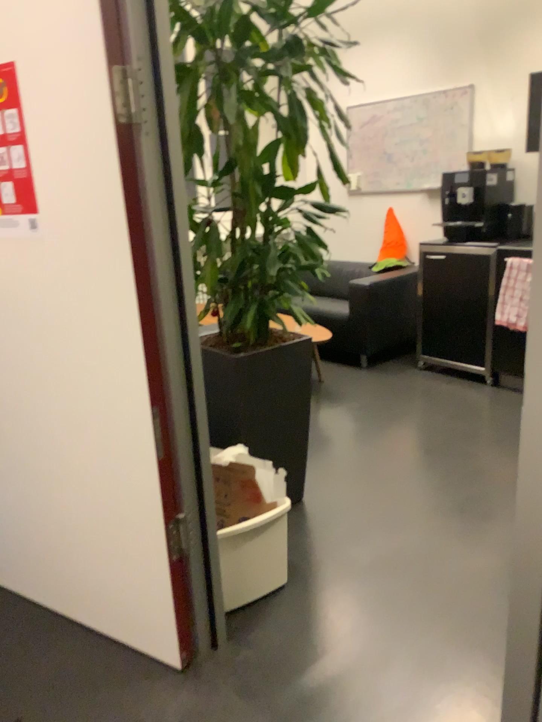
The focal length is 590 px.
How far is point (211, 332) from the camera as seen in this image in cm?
226

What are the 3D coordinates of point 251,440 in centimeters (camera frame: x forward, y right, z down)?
(236, -7, 35)

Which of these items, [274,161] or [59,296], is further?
[274,161]

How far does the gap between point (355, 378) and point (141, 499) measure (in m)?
2.71

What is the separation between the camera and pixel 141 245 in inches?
56.1

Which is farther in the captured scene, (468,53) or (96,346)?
(468,53)

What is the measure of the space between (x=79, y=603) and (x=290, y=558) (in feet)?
2.46

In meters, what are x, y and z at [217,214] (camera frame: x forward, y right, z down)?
(2.26, -0.20, -0.53)

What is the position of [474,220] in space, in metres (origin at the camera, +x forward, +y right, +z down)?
(3.94, 1.36, -0.88)

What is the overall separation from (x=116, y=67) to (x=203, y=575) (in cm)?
137

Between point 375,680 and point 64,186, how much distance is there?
60.9 inches

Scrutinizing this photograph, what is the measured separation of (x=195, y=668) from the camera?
5.68 feet

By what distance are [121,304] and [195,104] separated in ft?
3.33

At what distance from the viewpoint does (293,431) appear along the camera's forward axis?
2.48m

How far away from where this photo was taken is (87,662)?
1.77 metres

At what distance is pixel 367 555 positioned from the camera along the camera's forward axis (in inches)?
86.6

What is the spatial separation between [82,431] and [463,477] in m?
1.80

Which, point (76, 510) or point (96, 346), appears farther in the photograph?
point (76, 510)

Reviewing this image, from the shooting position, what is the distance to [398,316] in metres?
4.48

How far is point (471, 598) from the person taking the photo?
77.3 inches

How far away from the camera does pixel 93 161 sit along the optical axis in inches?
54.3

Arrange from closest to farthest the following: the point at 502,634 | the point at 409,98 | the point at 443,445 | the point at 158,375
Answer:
the point at 158,375 < the point at 502,634 < the point at 443,445 < the point at 409,98

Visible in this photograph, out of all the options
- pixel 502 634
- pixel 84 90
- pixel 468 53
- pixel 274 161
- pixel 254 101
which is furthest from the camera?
pixel 468 53
